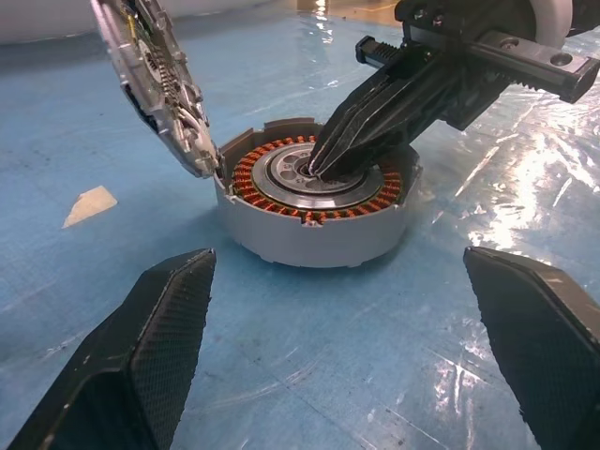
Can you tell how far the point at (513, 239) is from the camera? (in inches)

7.0

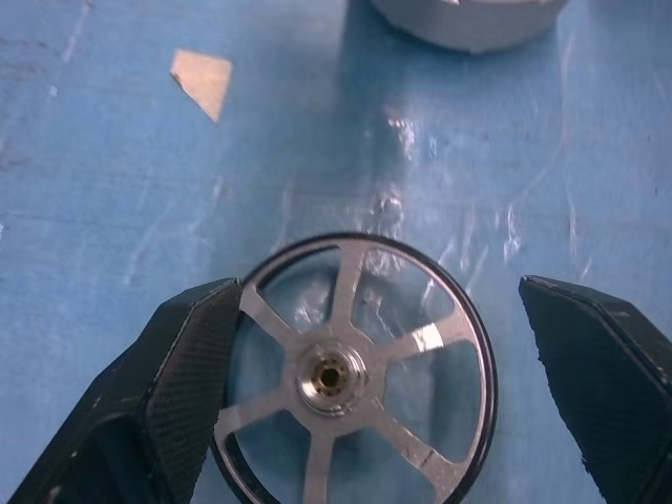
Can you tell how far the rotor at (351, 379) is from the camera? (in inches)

4.5

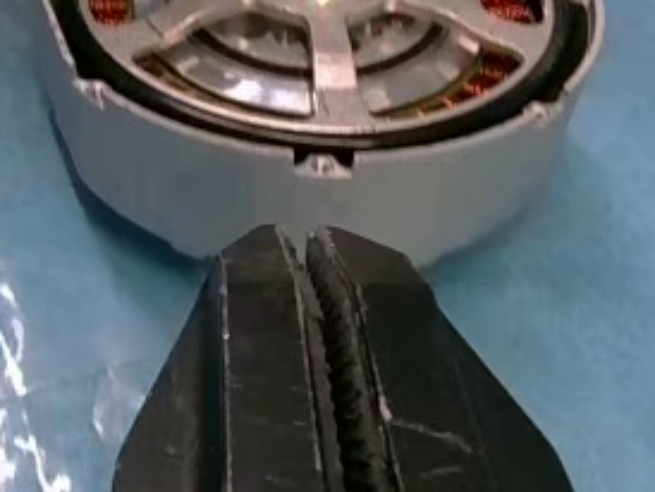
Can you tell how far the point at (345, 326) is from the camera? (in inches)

3.0

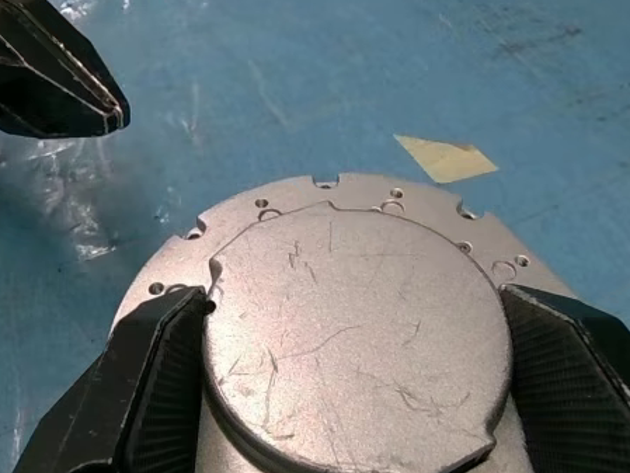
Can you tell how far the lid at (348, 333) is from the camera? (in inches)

3.6

